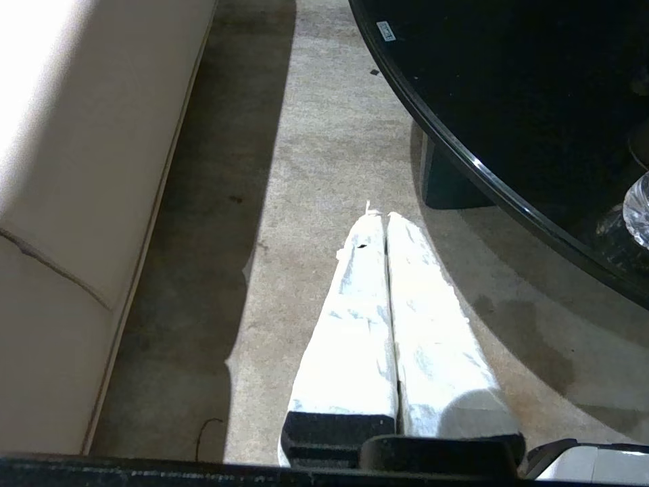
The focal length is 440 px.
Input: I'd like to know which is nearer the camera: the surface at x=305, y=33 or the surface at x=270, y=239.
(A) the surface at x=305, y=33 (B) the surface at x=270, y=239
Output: B
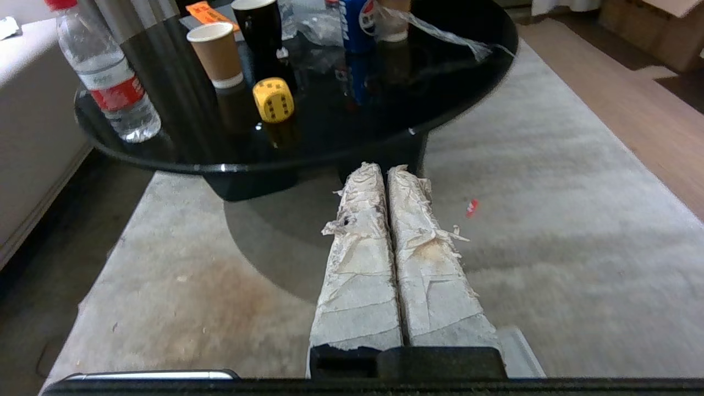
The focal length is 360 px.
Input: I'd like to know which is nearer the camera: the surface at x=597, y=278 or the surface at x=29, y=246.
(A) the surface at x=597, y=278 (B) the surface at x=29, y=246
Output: A
